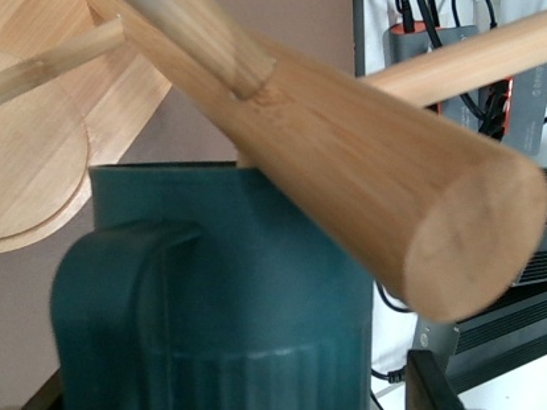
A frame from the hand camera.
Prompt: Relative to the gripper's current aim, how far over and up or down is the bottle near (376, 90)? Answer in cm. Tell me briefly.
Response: The camera can't see the bottle from here.

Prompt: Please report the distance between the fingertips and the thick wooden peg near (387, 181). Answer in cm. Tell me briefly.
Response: Right now, the thick wooden peg near (387, 181) is 12.1 cm from the gripper tips.

